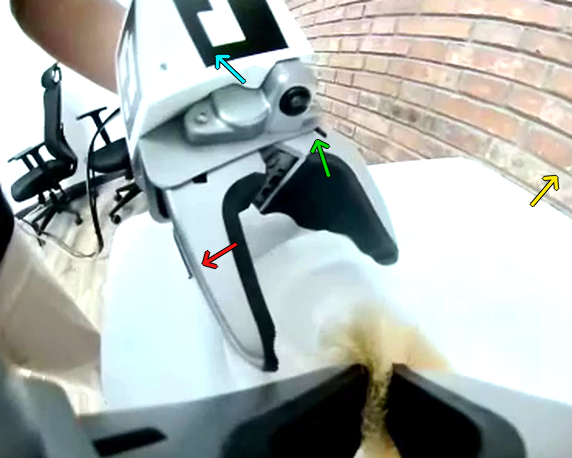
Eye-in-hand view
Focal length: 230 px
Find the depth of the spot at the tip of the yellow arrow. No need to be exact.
About 22 centimetres
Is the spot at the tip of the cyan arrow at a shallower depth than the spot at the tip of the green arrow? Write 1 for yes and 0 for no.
1
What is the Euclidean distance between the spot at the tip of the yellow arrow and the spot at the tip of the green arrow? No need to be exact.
About 44 centimetres
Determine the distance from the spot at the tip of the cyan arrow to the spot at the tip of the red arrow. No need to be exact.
About 9 centimetres
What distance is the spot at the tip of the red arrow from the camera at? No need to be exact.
About 10 centimetres
